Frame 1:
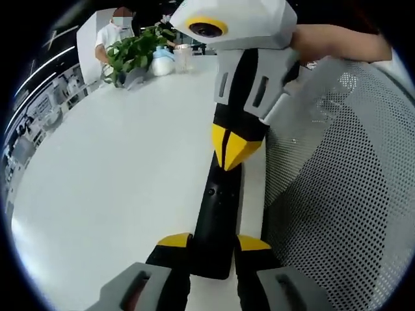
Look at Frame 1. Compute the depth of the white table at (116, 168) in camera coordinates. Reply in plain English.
The scene depth at the white table at (116, 168) is 0.18 m.
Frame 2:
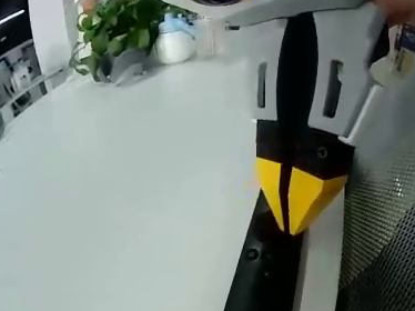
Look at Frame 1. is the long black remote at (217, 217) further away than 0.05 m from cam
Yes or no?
Yes
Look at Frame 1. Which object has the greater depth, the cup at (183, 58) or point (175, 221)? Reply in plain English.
Of the cup at (183, 58) and point (175, 221), the more distant from the viewpoint is the cup at (183, 58).
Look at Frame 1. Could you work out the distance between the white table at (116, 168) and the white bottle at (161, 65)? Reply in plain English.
The straight-line distance between the white table at (116, 168) and the white bottle at (161, 65) is 0.54 m.
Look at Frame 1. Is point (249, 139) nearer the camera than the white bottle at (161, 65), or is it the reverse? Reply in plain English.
Comparing how far point (249, 139) and the white bottle at (161, 65) are from the camera, the nearer is point (249, 139).
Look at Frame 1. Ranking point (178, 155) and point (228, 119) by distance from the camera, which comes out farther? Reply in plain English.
Depth comparison of point (178, 155) and point (228, 119): the farther is point (178, 155).
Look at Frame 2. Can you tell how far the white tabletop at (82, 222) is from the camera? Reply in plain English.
Seen from the camera, the white tabletop at (82, 222) lies at a depth of 0.20 m.
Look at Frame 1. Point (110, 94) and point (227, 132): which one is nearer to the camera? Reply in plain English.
In the depth comparison of point (110, 94) and point (227, 132), the closer one is point (227, 132).
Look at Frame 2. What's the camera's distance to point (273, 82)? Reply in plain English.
From where the picture was taken, point (273, 82) is about 0.12 m away.
